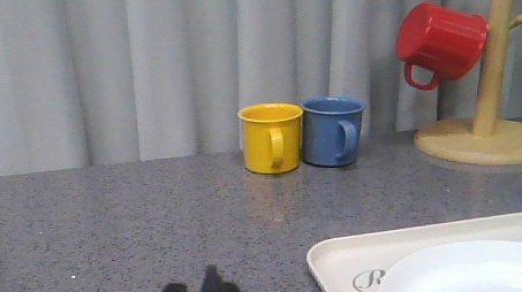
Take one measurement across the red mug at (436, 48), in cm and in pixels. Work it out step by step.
Physical size ~ 9.0 cm
Opposite edges: (398, 38), (477, 59)
Apparent size = sqrt((477 - 398)**2 + (59 - 38)**2) = 82 px
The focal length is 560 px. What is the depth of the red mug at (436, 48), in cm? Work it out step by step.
Distance from the camera = focal length * physical size / apparent size = 560 * 9.0 / 82 = 61.5 cm
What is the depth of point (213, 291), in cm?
11.5
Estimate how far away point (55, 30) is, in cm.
67.5
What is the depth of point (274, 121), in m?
0.637
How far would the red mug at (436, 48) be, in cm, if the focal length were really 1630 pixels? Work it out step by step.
Distance from the camera = focal length * physical size / apparent size = 1630 * 9.0 / 82 = 178.9 cm
